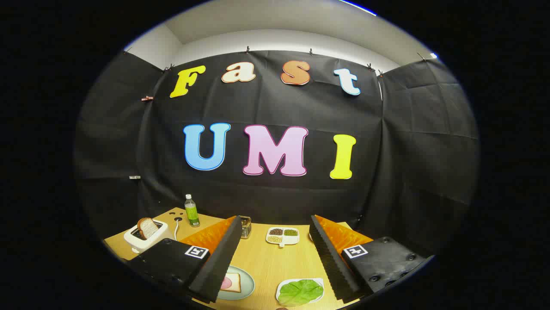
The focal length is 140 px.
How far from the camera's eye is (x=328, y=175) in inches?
32.99

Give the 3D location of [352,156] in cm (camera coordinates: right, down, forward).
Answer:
(48.1, -2.8, 84.1)

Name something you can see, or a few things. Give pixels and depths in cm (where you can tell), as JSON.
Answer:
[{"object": "bread slice", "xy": [232, 283]}, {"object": "table", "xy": [267, 262], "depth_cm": 41.6}, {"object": "divided dish", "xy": [282, 236], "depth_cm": 60.9}, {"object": "toaster", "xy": [146, 237]}, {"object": "bottle", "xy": [191, 210], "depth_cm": 61.0}, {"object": "white tray", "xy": [319, 282]}]

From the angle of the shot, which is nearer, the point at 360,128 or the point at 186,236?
the point at 186,236

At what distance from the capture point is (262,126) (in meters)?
0.816

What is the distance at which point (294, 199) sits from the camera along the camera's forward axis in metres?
0.830

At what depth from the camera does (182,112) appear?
81.1 cm

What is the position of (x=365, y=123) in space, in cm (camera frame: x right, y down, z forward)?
(61.3, -29.9, 83.5)

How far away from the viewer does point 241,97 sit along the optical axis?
81.8 centimetres

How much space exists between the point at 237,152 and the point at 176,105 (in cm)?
70.9

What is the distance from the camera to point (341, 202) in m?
0.849

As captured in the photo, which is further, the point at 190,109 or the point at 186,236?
the point at 190,109

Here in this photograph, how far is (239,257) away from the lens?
436 millimetres

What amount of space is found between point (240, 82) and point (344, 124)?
78.1 centimetres

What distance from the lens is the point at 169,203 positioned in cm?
83.2

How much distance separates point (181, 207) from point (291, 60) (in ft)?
5.068

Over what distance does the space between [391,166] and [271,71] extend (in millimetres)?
1155
